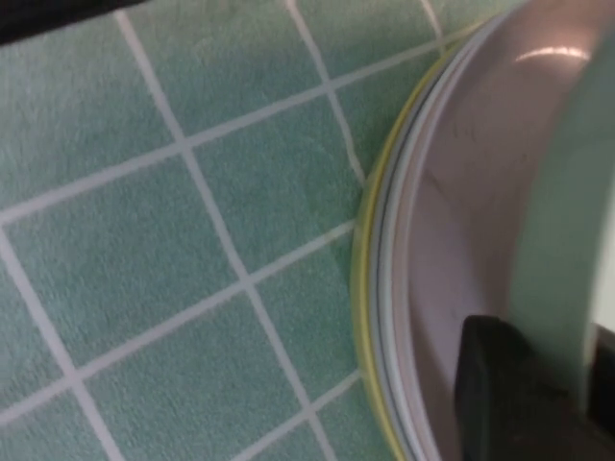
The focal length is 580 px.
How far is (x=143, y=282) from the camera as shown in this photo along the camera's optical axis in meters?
0.176

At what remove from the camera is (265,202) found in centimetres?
19.3

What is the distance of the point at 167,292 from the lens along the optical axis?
0.178m

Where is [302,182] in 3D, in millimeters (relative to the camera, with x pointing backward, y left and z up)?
(-198, 3, 18)

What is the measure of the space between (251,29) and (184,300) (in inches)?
3.68

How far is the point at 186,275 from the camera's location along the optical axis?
0.181 meters

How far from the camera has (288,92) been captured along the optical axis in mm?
201

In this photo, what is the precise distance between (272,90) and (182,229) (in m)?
0.057

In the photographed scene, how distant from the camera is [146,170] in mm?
180

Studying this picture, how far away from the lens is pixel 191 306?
0.180 meters

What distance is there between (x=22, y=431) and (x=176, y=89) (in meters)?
0.109

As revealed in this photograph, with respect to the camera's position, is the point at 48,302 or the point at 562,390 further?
the point at 48,302

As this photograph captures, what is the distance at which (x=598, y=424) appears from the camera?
0.268ft

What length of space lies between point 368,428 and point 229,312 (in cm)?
6.2

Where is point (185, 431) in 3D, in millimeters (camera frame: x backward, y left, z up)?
(-175, 37, -58)

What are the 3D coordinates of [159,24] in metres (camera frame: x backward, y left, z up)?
(-0.188, 0.048, 0.068)

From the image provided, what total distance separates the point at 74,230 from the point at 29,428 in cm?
5.6

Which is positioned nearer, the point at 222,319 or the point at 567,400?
the point at 567,400

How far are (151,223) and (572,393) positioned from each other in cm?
12.9

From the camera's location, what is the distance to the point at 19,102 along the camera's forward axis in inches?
6.71

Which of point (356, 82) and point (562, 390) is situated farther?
point (356, 82)
